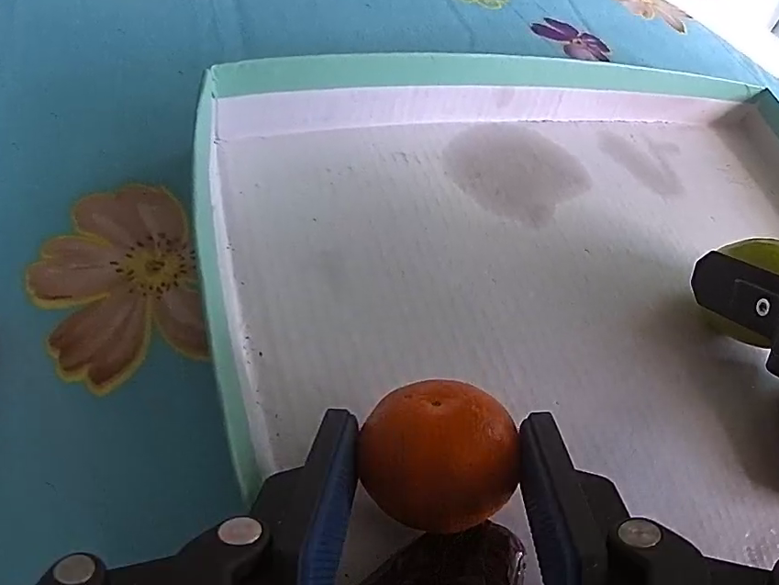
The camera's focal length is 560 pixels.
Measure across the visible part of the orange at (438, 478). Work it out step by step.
Physical size ≈ 3.3 cm
Endpoints: (438, 379), (438, 534)
Apparent size = 534 - 379 = 155 px
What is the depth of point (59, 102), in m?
0.178
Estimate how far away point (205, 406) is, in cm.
13.6
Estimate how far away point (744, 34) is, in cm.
40.5
